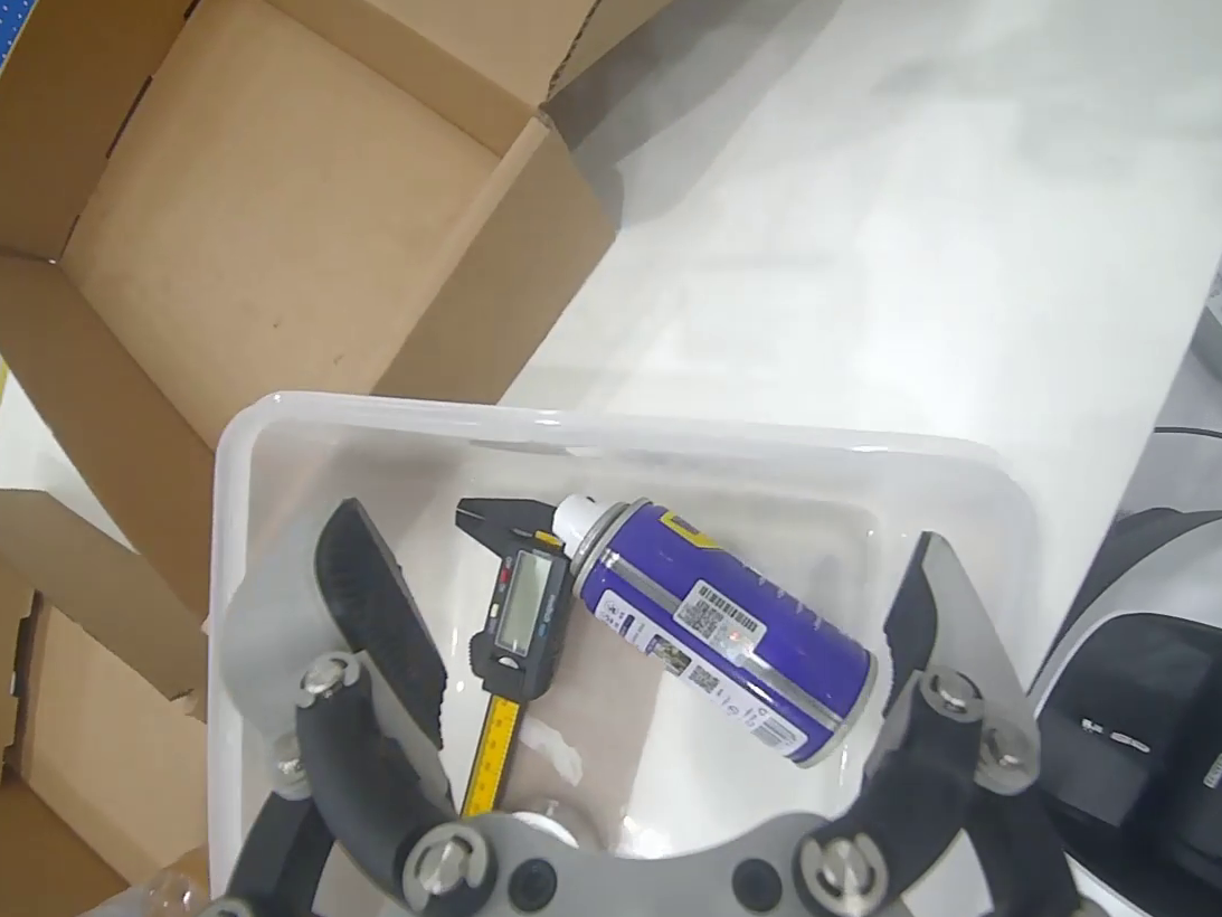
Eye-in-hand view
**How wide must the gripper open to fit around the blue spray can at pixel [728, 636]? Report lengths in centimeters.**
4.1cm

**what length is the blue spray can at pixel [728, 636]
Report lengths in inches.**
4.5in

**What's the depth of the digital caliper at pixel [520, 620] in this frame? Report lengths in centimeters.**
20.4cm

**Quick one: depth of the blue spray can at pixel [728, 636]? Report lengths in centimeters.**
15.7cm

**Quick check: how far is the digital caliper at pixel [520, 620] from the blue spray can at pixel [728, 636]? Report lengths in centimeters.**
8.6cm

